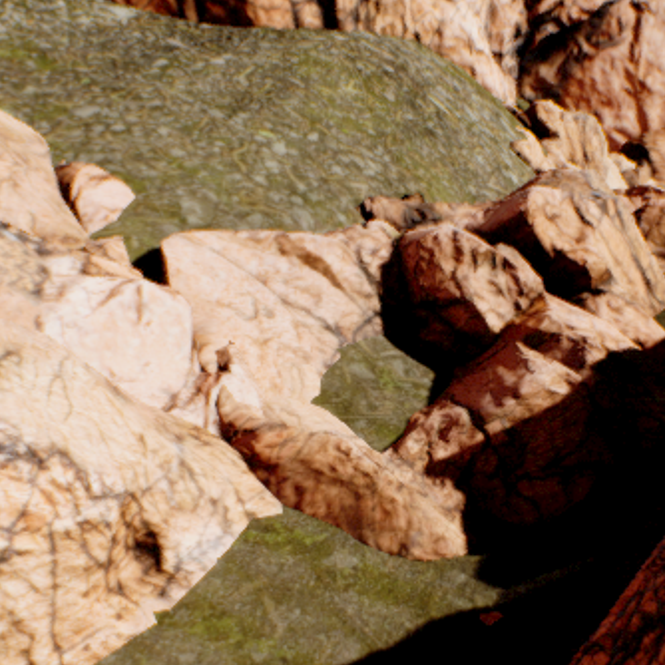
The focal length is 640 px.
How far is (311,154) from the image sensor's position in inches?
1381

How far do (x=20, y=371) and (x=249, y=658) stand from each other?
7526 mm

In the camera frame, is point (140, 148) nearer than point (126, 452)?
No

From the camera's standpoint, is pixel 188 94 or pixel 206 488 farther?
pixel 188 94

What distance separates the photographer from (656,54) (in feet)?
212

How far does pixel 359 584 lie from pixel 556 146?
156 ft

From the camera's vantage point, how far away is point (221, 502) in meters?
16.7

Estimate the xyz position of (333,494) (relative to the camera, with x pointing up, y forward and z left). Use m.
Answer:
(-4.57, 17.37, -0.04)

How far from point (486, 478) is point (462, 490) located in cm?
90

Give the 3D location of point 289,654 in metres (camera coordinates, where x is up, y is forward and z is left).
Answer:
(-7.25, 13.61, 0.99)

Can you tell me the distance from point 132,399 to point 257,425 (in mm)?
3456

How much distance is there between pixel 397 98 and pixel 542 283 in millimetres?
21052

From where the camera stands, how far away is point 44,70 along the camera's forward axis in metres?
37.0

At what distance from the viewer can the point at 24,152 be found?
28.3m

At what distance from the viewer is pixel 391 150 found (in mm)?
38578

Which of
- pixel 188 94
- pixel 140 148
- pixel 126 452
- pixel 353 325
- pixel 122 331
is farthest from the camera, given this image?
pixel 188 94

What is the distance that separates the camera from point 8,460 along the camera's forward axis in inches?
479

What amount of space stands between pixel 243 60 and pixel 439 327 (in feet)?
77.3

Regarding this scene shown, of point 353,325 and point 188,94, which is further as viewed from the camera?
point 188,94

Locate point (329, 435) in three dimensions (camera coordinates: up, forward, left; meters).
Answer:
(-3.13, 18.83, 0.05)

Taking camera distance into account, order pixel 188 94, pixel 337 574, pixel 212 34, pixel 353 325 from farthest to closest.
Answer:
pixel 212 34 > pixel 188 94 > pixel 353 325 > pixel 337 574

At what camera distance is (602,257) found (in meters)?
27.1

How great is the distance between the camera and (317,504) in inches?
687
